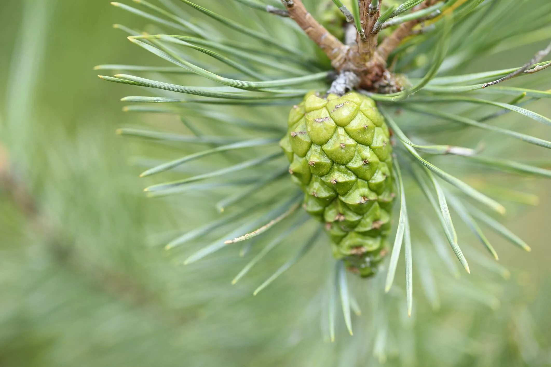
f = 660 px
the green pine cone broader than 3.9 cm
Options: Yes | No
No
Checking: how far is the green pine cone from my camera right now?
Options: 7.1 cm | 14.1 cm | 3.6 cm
14.1 cm
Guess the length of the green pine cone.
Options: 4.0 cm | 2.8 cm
4.0 cm
